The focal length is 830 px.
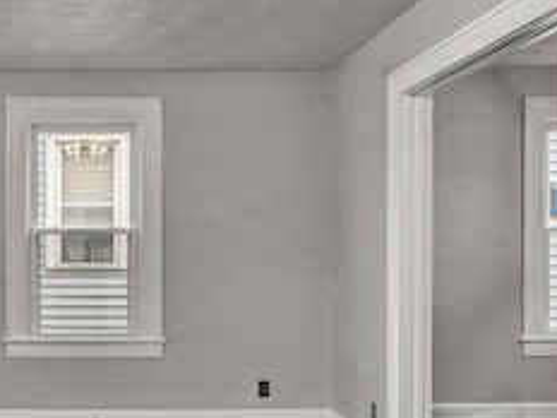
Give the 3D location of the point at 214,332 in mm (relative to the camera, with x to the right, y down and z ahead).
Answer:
(-443, 856, 5757)

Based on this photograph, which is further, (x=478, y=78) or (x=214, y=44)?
(x=478, y=78)

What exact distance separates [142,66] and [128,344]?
188 cm

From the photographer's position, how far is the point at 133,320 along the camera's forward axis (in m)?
5.65

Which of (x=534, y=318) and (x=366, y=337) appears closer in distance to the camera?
(x=366, y=337)

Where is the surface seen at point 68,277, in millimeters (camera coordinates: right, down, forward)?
(-1444, 470, 5589)

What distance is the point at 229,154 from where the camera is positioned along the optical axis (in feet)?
19.2

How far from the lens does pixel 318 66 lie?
19.1 ft

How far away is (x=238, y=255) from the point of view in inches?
229

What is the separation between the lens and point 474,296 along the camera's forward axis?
622cm

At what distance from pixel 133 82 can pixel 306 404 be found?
8.25ft

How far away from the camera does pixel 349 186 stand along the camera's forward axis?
5.57m

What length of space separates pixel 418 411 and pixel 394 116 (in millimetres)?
1594

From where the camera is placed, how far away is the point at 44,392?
17.9 ft

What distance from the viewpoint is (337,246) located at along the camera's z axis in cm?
580

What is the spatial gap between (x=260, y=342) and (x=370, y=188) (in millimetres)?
1391

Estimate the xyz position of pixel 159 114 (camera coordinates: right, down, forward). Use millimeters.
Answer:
(-820, -653, 5720)

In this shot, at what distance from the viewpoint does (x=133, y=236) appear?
5.66 meters

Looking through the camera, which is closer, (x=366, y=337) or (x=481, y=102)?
(x=366, y=337)

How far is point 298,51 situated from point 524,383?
111 inches

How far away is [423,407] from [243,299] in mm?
1583
